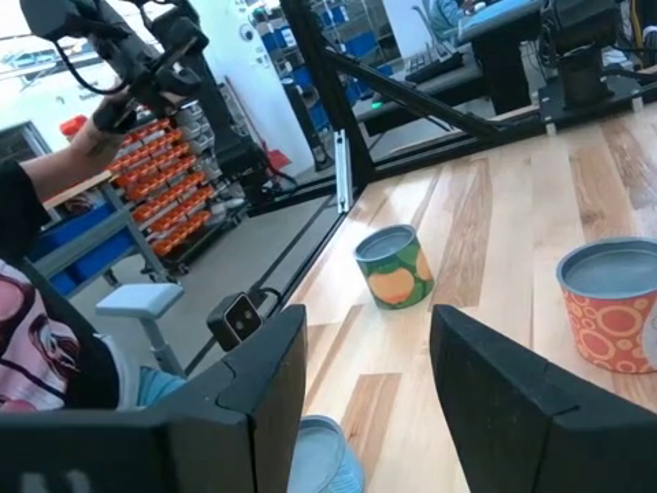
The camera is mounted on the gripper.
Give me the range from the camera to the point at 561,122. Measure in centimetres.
About 65.0cm.

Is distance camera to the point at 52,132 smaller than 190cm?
No.

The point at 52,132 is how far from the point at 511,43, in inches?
About 174.8in.

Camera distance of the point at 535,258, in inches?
About 15.9in.

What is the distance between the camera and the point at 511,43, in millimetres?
About 1013mm.

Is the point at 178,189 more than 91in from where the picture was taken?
Yes.

